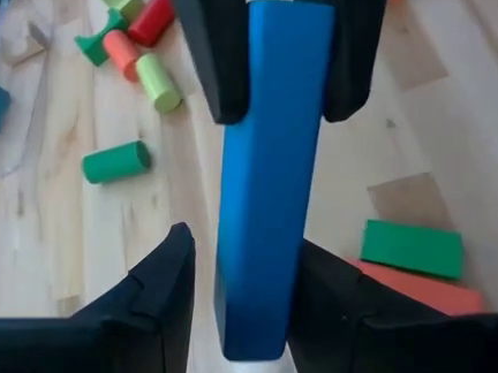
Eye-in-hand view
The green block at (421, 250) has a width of one inch.
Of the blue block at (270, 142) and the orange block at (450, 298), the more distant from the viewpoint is the orange block.
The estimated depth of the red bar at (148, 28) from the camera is sixteen inches.
